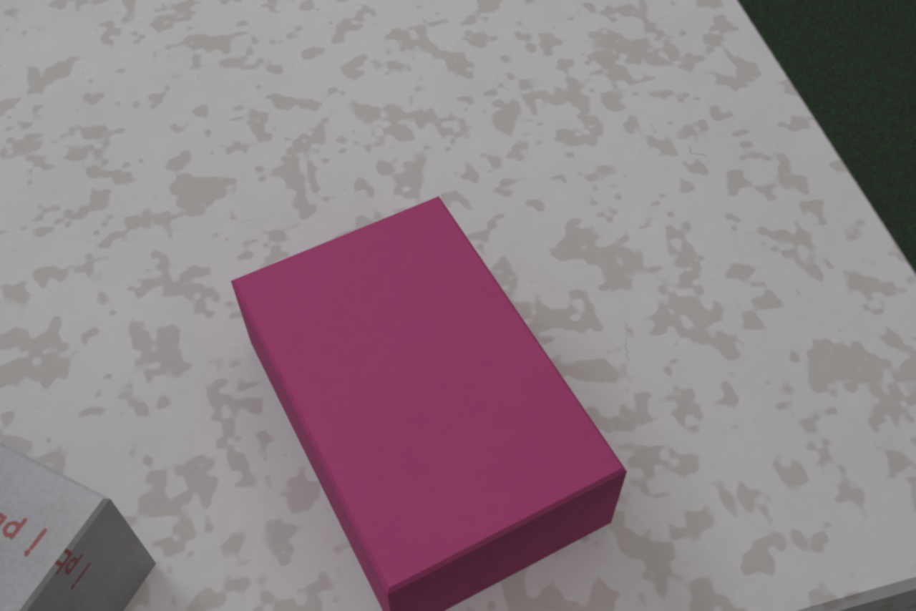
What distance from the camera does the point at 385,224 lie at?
0.237 meters

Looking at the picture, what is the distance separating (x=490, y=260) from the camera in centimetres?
26.6

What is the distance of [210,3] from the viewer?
32.5 cm

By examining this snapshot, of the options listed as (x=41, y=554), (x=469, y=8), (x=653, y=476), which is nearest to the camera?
(x=41, y=554)

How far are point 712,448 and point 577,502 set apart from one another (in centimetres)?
4.9

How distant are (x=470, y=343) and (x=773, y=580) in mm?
83

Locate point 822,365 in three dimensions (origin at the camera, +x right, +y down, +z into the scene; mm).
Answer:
(89, 15, 247)

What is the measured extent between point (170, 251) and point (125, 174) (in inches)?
1.26

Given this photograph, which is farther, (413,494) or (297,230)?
(297,230)

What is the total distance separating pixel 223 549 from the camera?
221mm

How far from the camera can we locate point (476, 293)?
22.5cm

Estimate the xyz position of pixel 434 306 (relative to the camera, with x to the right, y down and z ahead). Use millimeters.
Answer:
(-5, 0, 224)

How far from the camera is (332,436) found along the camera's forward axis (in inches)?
8.09

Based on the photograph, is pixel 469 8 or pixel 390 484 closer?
pixel 390 484

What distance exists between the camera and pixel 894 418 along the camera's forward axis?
0.239 metres

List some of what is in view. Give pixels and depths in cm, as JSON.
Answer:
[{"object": "box", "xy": [427, 409], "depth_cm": 20.9}]

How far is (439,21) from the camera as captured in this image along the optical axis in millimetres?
319

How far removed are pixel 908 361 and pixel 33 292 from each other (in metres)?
0.221
